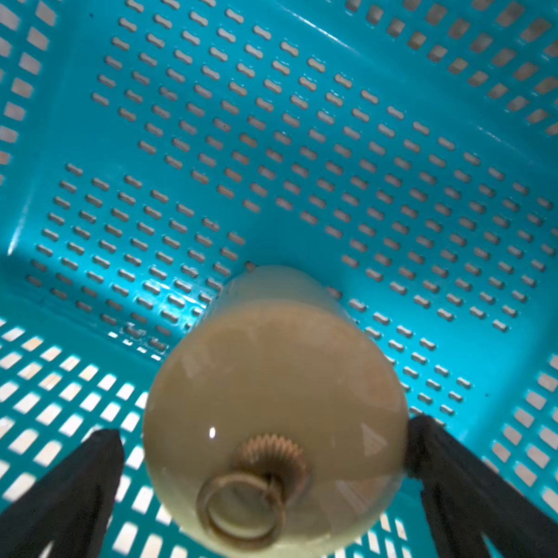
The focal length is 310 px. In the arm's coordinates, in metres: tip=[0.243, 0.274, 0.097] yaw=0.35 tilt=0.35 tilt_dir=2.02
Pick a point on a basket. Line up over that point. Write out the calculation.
Basket: pixel (66, 159)
Going straight down, the gripper lands at: (263, 453)
Offset right in the picture ≈ -0.109 m
Offset up in the picture ≈ 0.098 m
Picture right, in the arm's axes = (cos(yaw), sin(yaw)) = (cos(0.35), sin(0.35)) = (0.939, 0.343)
Picture up, in the arm's axes = (-sin(yaw), cos(yaw)) = (-0.343, 0.939)
Move = offset right × picture right + offset up × picture up = -0.109 × (0.939, 0.343) + 0.098 × (-0.343, 0.939) = (-0.136, 0.055) m
New position = tip + move = (0.243, 0.274) + (-0.136, 0.055) = (0.107, 0.329) m
Distance to move = √((-0.136)² + 0.055²) = 0.147 m
Lined up already (within 0.02 m)? 0.147 ≥ 0.02, so no
